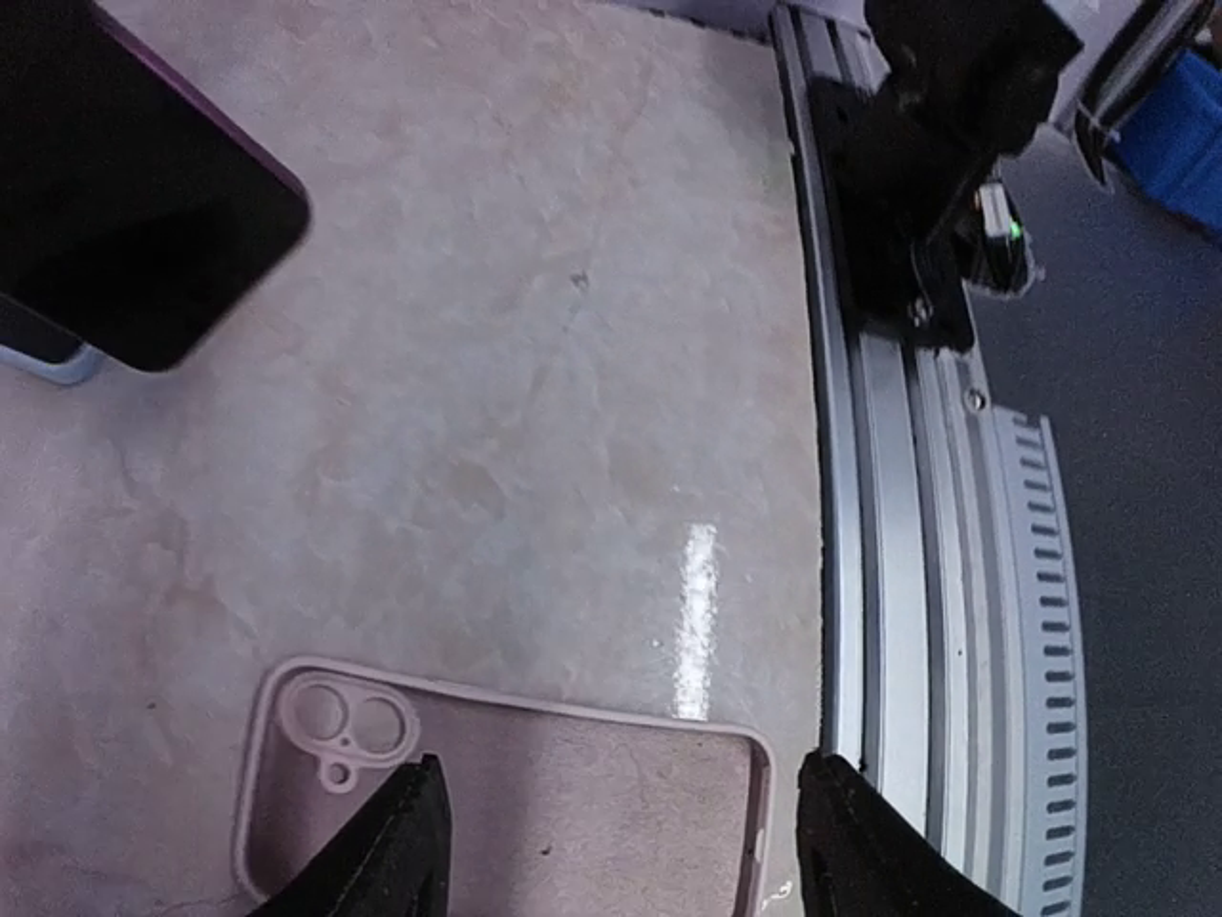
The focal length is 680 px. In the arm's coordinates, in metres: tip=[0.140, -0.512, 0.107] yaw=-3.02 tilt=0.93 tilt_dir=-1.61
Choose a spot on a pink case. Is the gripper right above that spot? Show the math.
Pink case: at (587, 810)
Spot straight below the gripper: (552, 782)
Error right in the image ≈ 0.011 m
Error up in the image ≈ -0.008 m
Image right, in the arm's axes = (cos(yaw), sin(yaw)) = (cos(-3.02), sin(-3.02)) = (-0.993, -0.121)
Image up, in the arm's axes = (-sin(yaw), cos(yaw)) = (0.121, -0.993)
Move = error right × image right + error up × image up = 0.011 × (-0.993, -0.121) + (-0.008) × (0.121, -0.993) = (-0.012, 0.007) m
Target = tip + move = (0.140, -0.512) + (-0.012, 0.007) = (0.128, -0.505) m
Distance to move = √((-0.012)² + 0.007²) = 0.014 m
Lined up (within 0.02 m)? 0.014 < 0.02, so yes
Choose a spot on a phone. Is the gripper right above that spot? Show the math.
Phone: at (146, 214)
Spot straight below the gripper: (552, 782)
Error right in the image ≈ -0.107 m
Error up in the image ≈ 0.110 m
Image right, in the arm's axes = (cos(yaw), sin(yaw)) = (cos(-3.02), sin(-3.02)) = (-0.993, -0.121)
Image up, in the arm's axes = (-sin(yaw), cos(yaw)) = (0.121, -0.993)
Move = error right × image right + error up × image up = -0.107 × (-0.993, -0.121) + 0.110 × (0.121, -0.993) = (0.120, -0.096) m
Target = tip + move = (0.140, -0.512) + (0.120, -0.096) = (0.260, -0.608) m
Distance to move = √(0.120² + (-0.096)²) = 0.154 m
Lined up (within 0.02 m)? 0.154 ≥ 0.02, so no
